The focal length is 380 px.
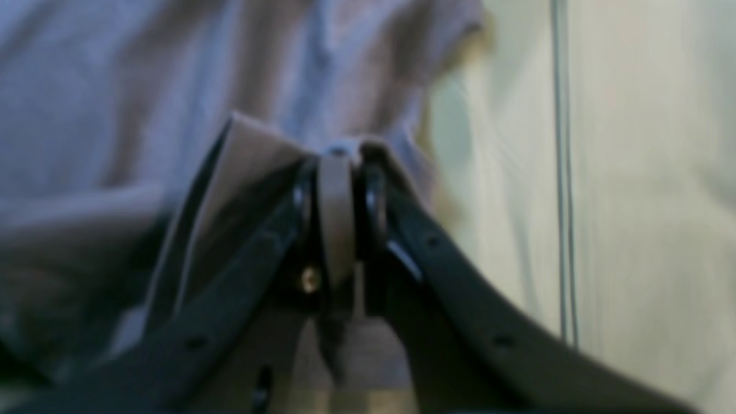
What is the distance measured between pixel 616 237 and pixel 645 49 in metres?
0.125

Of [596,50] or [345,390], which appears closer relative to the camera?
[345,390]

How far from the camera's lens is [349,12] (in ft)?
0.764

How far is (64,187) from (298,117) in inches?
5.17

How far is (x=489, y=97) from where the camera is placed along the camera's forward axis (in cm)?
23.5

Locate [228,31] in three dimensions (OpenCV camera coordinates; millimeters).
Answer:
(-87, -109, 232)

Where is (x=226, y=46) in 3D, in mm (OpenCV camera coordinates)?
(-87, -99, 230)

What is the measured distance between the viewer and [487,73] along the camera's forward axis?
23.8 cm

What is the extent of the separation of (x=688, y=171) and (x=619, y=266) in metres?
0.075

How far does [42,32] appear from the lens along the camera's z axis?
0.229 meters

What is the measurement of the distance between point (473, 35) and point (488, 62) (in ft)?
0.068

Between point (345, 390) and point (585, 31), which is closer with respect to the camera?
point (345, 390)

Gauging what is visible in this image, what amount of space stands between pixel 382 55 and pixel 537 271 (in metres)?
0.150

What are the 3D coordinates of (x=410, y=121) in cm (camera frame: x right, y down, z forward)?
(2.5, -5.0, 22.4)

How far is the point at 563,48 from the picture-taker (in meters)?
0.244

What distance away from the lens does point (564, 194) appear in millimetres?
223

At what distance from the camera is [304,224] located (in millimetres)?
91

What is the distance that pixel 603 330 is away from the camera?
0.206 m

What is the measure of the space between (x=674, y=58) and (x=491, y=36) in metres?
0.116

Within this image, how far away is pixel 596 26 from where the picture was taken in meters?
0.248
